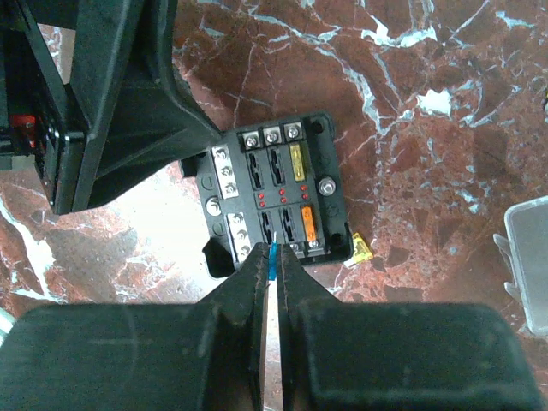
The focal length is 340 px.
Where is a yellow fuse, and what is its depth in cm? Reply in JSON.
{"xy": [294, 147], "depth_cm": 18.6}
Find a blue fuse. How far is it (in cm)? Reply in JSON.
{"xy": [272, 261], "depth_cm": 11.7}
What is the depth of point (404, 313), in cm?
3.3
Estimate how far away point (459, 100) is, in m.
0.196
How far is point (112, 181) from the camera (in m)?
0.139
